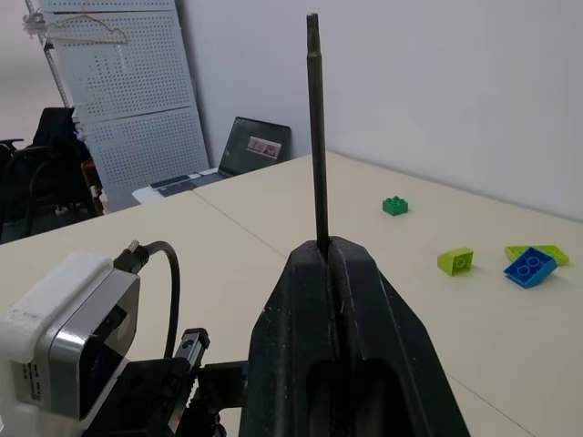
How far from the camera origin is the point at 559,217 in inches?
21.97

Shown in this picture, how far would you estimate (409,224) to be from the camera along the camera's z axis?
58.1 centimetres

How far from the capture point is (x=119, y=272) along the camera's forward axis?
0.462 ft

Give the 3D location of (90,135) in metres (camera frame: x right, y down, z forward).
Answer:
(-0.775, -0.338, 1.404)

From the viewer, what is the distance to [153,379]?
0.158m

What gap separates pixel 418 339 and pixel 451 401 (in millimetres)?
11

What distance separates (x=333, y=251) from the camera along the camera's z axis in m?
0.087

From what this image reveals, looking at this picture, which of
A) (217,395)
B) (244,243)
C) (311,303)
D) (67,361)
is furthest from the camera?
(244,243)

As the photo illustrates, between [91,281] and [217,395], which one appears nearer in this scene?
[91,281]

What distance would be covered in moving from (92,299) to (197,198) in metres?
0.661

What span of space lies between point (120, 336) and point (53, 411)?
33 mm

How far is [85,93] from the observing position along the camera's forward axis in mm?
1350

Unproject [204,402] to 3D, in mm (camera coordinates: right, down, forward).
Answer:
(-42, 94, 183)

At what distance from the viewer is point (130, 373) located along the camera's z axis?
0.533 feet

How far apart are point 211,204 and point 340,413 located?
69.3 centimetres

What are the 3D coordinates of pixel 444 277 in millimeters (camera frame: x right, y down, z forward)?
(198, 71, 449)

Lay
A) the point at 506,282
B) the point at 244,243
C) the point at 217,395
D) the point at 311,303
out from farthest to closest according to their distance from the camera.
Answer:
the point at 244,243 → the point at 506,282 → the point at 217,395 → the point at 311,303

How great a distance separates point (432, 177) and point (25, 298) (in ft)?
2.416

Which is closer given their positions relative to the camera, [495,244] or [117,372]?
[117,372]

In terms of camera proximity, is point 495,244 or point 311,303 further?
point 495,244

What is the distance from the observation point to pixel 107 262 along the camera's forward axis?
142 mm

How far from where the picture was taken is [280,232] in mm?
599

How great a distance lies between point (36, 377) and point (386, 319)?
0.116 meters
